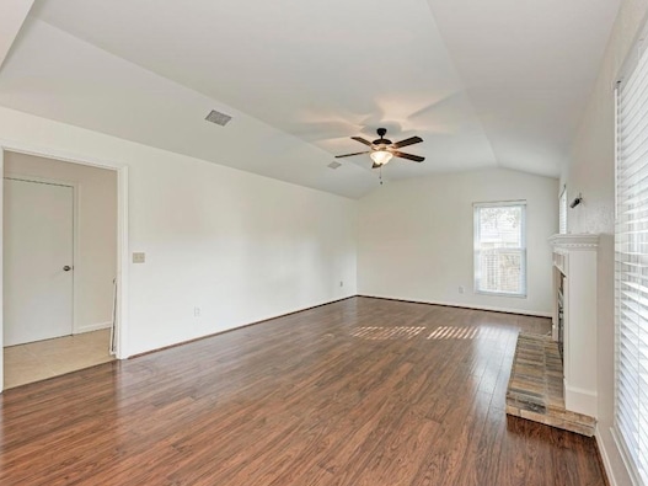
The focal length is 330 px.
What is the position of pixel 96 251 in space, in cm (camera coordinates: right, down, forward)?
(-342, 13, 530)

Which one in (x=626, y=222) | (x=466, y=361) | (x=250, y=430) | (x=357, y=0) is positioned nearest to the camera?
(x=626, y=222)

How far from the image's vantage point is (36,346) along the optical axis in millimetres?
4514

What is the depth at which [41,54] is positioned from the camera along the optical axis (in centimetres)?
262

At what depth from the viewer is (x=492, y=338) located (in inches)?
171

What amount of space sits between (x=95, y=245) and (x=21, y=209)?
94cm

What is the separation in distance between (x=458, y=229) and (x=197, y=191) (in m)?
4.84

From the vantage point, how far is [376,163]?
162 inches

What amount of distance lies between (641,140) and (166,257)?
4.53m

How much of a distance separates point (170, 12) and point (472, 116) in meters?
2.94

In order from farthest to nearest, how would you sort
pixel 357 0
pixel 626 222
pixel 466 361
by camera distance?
pixel 466 361 > pixel 357 0 > pixel 626 222

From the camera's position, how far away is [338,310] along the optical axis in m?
6.41

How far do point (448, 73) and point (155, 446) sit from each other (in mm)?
3470

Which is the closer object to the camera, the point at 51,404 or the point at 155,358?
the point at 51,404

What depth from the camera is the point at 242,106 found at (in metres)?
3.61

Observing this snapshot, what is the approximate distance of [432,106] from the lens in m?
3.31

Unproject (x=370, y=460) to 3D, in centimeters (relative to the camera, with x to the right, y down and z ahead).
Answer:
(30, 134, 201)

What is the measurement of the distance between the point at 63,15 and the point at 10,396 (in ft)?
10.0

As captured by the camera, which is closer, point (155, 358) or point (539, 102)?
point (539, 102)

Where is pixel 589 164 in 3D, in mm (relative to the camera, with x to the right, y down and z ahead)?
(2053, -605, 2376)

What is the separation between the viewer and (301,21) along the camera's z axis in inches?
84.8

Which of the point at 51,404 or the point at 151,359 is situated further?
the point at 151,359

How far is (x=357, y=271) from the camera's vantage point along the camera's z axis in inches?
317
